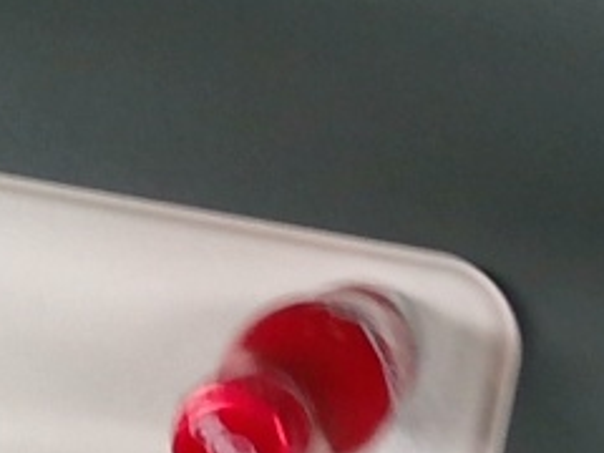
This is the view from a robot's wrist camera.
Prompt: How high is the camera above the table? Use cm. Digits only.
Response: 39

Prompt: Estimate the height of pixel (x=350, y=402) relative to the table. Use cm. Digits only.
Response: 9

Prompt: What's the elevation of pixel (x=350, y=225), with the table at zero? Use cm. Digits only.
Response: 0

